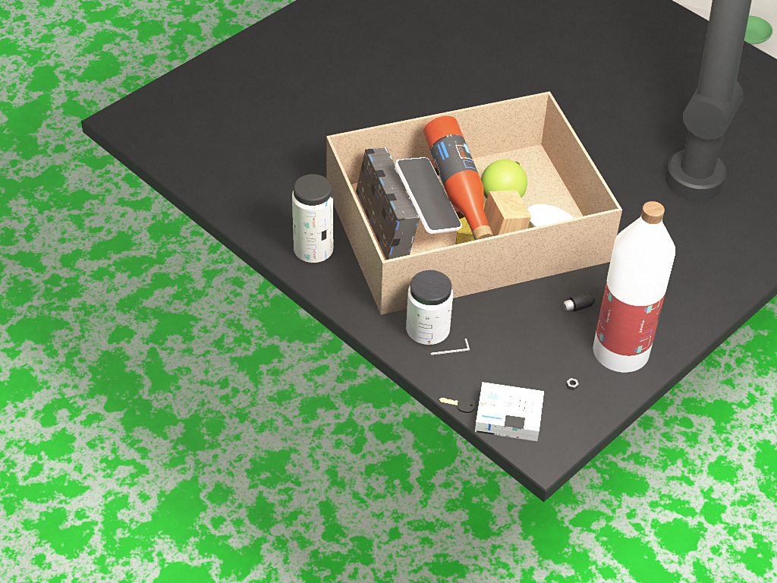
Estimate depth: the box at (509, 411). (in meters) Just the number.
2.14
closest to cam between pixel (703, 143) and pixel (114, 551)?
pixel (703, 143)
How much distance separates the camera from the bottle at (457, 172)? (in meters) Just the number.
2.32
